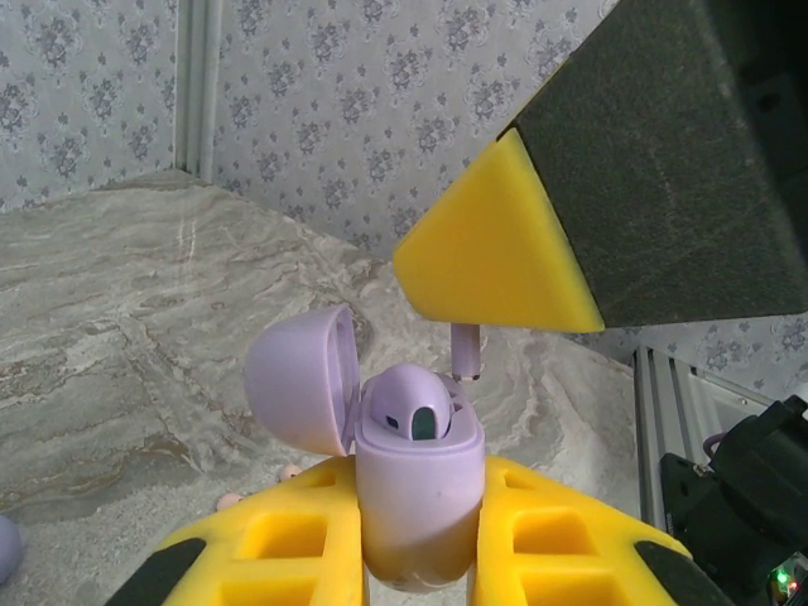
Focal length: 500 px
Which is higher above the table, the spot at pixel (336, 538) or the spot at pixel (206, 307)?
spot at pixel (336, 538)

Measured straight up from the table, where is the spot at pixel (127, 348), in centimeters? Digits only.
0.0

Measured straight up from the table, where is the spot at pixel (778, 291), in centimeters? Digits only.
29.1

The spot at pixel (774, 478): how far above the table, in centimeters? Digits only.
11.6

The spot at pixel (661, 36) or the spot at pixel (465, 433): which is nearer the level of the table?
spot at pixel (465, 433)

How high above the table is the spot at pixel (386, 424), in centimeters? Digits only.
25.9

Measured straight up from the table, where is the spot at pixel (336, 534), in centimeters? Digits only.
25.3

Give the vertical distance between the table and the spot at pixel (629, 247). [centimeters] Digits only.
28.9

